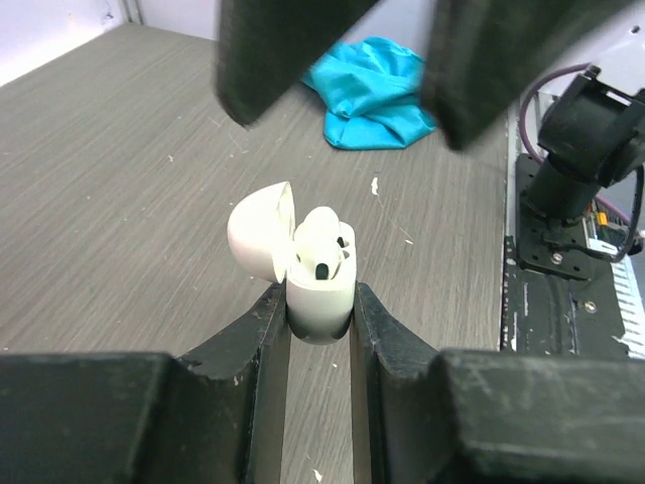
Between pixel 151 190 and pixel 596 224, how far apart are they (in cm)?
50.5

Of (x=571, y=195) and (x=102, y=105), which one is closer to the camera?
(x=571, y=195)

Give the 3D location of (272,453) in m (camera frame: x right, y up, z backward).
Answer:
(-0.012, -0.051, -0.096)

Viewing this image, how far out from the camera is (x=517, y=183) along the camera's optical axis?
0.477 metres

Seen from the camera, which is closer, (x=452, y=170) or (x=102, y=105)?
(x=452, y=170)

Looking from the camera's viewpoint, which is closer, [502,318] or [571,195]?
[502,318]

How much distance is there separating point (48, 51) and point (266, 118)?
394 millimetres

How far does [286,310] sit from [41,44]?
74.5cm

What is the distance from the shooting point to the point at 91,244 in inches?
14.92

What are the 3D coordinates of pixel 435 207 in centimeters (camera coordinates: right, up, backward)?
(12.8, 4.1, -44.7)

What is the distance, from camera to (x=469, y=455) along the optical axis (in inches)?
1.37

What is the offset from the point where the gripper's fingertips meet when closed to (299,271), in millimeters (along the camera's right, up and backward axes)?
(-4, 9, 38)

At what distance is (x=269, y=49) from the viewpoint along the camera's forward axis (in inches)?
3.71

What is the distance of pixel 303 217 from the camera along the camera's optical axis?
1.386 ft

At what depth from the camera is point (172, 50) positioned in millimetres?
670

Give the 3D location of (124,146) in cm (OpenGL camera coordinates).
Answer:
(-24.4, 11.9, -48.4)

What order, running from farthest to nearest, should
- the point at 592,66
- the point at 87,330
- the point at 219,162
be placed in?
the point at 219,162 > the point at 592,66 > the point at 87,330

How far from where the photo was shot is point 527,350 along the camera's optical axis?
0.334 meters

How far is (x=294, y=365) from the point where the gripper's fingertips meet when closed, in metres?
0.182

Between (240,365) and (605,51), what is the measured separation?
41.4 cm

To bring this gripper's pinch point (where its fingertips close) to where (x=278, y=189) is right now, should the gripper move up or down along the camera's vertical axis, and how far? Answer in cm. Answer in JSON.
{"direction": "up", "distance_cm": 3.5}

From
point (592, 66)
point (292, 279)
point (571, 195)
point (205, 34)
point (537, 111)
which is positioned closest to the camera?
point (292, 279)

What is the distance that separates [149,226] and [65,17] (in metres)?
0.506

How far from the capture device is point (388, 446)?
0.208ft

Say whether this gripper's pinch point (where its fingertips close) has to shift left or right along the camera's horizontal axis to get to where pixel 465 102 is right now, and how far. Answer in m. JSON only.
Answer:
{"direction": "right", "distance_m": 0.021}

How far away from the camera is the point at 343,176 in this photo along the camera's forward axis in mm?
472

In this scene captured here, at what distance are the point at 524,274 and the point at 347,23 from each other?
353mm
